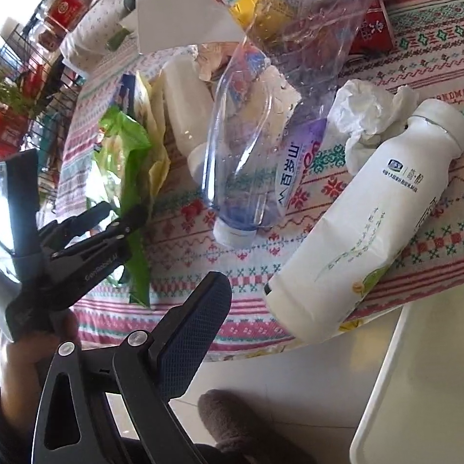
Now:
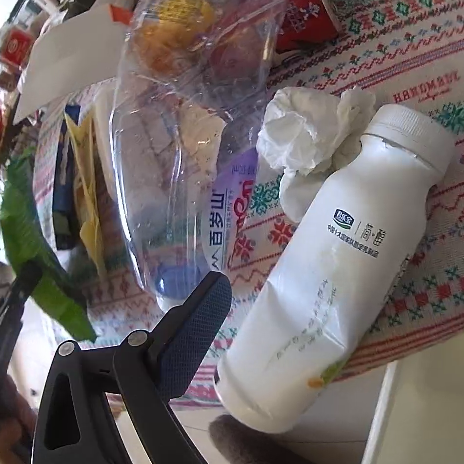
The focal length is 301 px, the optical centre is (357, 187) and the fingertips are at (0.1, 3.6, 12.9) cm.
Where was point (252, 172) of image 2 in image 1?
[321, 136]
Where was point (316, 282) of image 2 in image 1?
[369, 210]
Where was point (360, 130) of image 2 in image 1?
[405, 117]
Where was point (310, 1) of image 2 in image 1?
[377, 19]
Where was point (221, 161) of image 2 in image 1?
[298, 124]
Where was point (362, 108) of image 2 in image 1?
[409, 101]
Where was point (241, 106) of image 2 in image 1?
[318, 87]
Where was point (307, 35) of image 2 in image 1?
[371, 44]
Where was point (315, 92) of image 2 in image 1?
[375, 86]
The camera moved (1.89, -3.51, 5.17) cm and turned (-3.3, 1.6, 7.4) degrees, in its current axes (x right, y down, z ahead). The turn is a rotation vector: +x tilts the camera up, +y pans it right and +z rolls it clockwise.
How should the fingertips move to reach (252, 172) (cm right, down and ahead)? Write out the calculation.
Match in image 1: (321, 136)
Lens distortion: small
With the camera's turn undone = (321, 136) rotated by (3.3, -1.6, -7.4) degrees = (305, 123)
Parallax in x = 305 − 252 = 53 px
Pixels from centre = 305 − 357 = -52 px
Depth = (focal length × move right − pixels from centre × move ahead) / parallax = (301 × 1.89 − (-52) × 5.17) / 53 = (568.89 − (-268.84)) / 53 = 837.73 / 53 = 15.8 cm
Right of the camera ≈ -5.7 cm
Down from the camera ≈ -0.8 cm
Offset = (right, down, depth) − fingertips = (-5.7, -0.8, 15.8) − (0.1, 3.6, 12.9) = (-5.8, -4.4, 2.9) cm
Between the fingers? no
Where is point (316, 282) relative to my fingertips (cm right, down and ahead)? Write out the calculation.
Match in image 1: (369, 210)
Lens distortion: small
With the camera's turn undone = (369, 210) rotated by (3.3, -1.6, -7.4) degrees = (362, 191)
Parallax in y = 191 − 282 = -91 px
Pixels from centre = 191 − 187 = 4 px
Depth = (focal length × move down − pixels from centre × move ahead) / parallax = (301 × (-3.51) − 4 × 5.17) / (-91) = (-1056.51 − 20.68) / (-91) = -1077.19 / (-91) = 11.8 cm
Right of the camera ≈ -1.7 cm
Down from the camera ≈ 3.9 cm
Offset = (right, down, depth) − fingertips = (-1.7, 3.9, 11.8) − (0.1, 3.6, 12.9) = (-1.8, 0.3, -1.1) cm
Between the fingers? yes
